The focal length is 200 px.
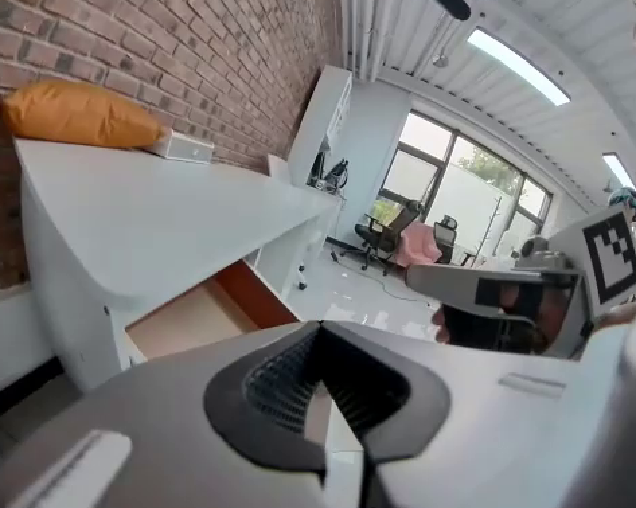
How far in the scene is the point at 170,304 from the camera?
1.094ft

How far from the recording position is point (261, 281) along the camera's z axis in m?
0.436

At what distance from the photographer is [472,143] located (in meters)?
2.692

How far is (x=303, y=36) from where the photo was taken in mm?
920

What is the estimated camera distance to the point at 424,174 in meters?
2.989

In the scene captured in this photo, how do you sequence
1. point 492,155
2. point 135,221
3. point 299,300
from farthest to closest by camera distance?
point 492,155 > point 299,300 > point 135,221

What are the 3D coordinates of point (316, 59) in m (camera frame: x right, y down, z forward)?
(-0.021, -1.684, 1.297)

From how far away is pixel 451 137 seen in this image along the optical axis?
107.18 inches

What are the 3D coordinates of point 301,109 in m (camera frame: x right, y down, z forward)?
(-0.158, -1.339, 1.597)

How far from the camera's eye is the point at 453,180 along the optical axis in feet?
9.642

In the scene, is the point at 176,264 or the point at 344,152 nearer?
the point at 176,264

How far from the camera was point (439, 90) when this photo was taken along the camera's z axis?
2.195m

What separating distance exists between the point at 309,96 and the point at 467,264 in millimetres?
3355

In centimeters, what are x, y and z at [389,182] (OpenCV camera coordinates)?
(117.9, -117.0, 308.4)

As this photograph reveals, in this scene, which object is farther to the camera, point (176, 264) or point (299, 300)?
point (299, 300)

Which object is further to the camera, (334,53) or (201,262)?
(334,53)

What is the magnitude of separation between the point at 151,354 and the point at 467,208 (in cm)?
414.6

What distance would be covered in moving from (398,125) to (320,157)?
62.02 inches

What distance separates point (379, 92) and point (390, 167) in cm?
121.4

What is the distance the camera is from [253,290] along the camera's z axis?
44.5 centimetres

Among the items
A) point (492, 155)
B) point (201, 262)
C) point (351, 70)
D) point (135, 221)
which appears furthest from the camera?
point (492, 155)

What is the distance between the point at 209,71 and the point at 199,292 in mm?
818

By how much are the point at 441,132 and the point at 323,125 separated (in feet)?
8.285
